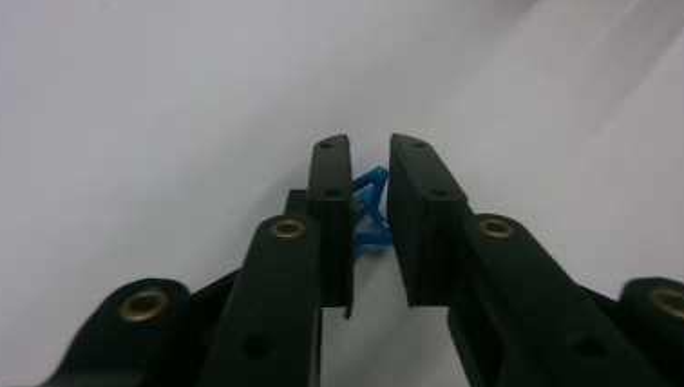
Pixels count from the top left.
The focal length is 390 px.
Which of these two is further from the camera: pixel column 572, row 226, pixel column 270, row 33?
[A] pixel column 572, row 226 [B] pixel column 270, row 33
B
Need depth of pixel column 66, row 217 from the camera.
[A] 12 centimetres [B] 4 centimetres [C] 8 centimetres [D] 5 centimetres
A
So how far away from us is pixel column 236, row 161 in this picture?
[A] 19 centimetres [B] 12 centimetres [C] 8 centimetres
B
